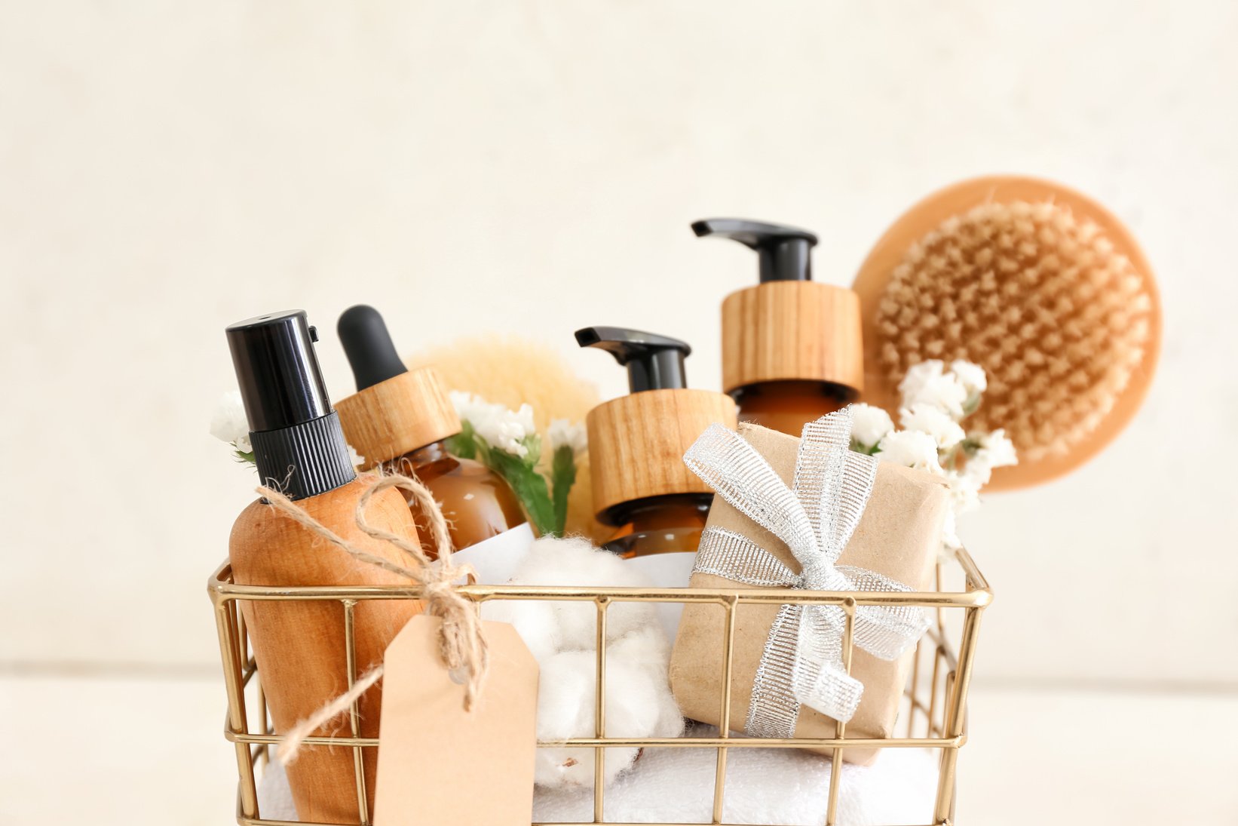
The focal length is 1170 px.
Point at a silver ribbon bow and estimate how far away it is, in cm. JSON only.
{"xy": [817, 559], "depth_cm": 28.2}
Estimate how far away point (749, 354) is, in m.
0.367
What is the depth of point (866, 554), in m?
0.286
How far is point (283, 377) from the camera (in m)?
0.274
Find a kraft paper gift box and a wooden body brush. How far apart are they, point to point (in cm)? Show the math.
Kraft paper gift box: pixel (871, 546), depth ≈ 28.6 cm
Wooden body brush: pixel (1018, 314), depth ≈ 38.3 cm
Gap in the image plane ≈ 9.5 cm
Depth gap = 38.3 - 28.6 = 9.7 cm
Straight-line distance = √(gap in the image plane² + depth gap²) = √(9.5² + 9.7²) = 13.6 cm
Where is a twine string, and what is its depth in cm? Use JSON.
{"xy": [428, 584], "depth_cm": 25.8}
